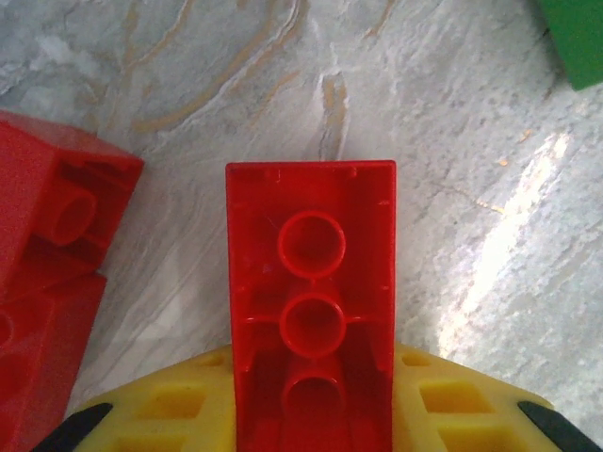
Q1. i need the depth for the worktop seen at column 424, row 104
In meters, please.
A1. About 0.088 meters.

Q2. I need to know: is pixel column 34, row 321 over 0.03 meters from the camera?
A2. yes

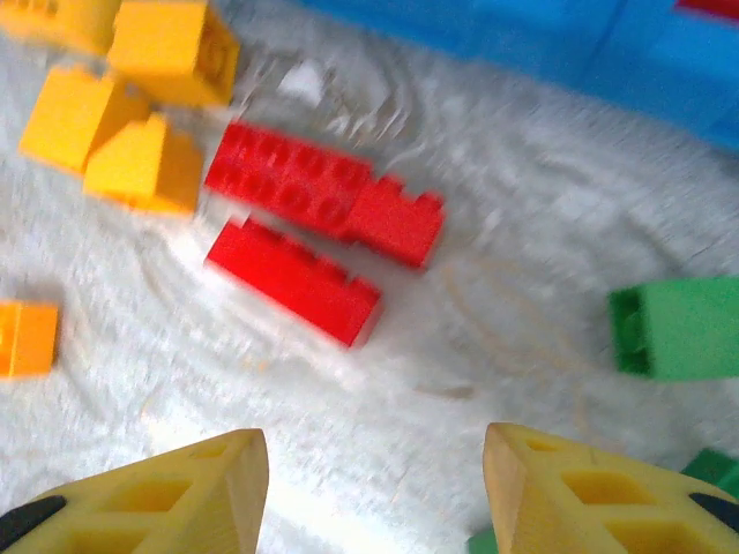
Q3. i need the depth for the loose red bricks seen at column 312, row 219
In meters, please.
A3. About 0.174 meters.

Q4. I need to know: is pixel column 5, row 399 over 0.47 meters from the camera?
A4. no

